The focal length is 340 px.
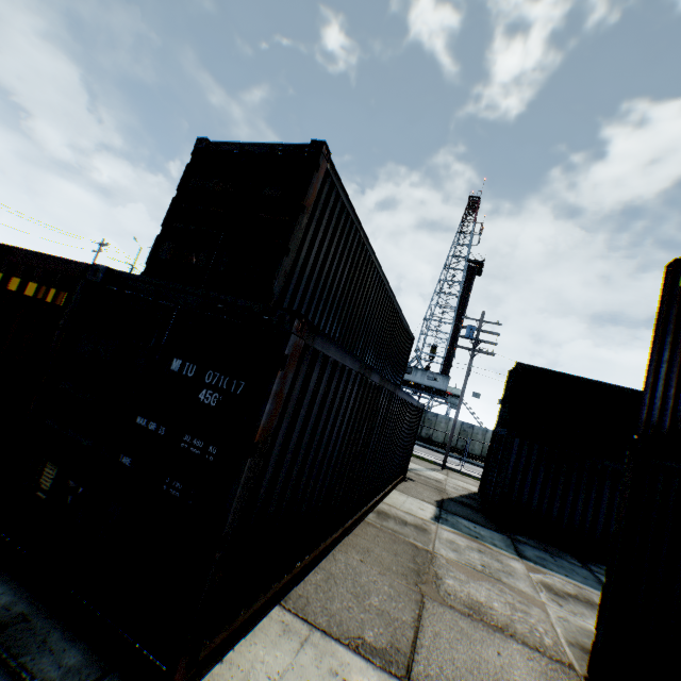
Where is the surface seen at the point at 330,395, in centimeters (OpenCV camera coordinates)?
(-12, 64, 400)

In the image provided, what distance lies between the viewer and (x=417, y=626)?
14.1 ft

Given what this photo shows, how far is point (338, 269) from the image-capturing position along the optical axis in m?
6.83

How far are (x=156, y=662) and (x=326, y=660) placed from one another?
1.63 meters

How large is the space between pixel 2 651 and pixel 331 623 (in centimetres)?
289

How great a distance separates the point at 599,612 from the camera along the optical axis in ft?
14.9

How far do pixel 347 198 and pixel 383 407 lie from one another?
162 inches

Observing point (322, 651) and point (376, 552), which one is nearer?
point (322, 651)

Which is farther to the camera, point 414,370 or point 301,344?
point 414,370

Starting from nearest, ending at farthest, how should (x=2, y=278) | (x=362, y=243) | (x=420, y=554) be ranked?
(x=2, y=278) < (x=420, y=554) < (x=362, y=243)

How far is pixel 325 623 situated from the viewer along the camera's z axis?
382 centimetres

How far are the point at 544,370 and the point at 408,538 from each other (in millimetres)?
10408

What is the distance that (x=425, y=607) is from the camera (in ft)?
15.7

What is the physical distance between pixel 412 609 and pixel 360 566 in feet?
3.22

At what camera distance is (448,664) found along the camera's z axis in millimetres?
3791

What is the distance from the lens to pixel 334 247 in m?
6.42

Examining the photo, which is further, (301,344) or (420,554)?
(420,554)

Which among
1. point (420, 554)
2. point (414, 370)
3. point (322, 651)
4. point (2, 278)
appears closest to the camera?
point (322, 651)

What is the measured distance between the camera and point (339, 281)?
705 centimetres

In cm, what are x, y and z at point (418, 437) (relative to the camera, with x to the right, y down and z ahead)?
(833, 1037, 3625)

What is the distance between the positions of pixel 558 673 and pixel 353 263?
709cm

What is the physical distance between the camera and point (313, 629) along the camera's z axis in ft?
12.0

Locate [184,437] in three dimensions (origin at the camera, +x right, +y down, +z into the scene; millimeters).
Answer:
(-1314, 820, 2869)
